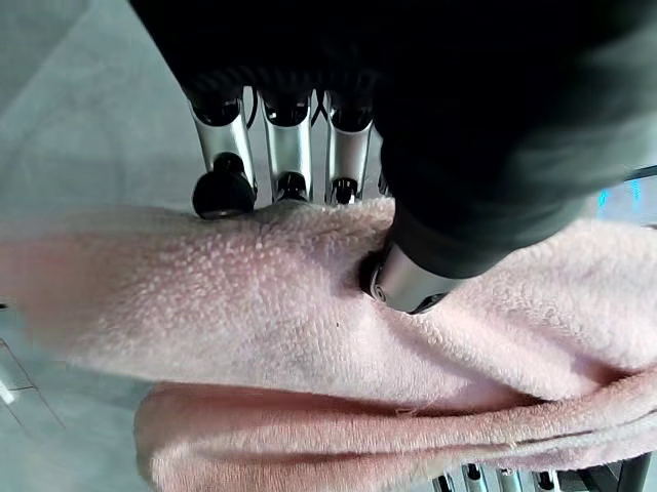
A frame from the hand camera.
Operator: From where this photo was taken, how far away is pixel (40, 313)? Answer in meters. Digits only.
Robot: 0.137
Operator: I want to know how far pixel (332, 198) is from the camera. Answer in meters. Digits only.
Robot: 0.143
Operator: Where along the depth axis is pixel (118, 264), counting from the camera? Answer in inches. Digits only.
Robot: 5.2
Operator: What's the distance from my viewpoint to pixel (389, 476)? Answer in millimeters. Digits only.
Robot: 141
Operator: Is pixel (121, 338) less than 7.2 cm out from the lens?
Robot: no
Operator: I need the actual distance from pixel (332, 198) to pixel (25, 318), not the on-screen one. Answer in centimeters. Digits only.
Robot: 14.2
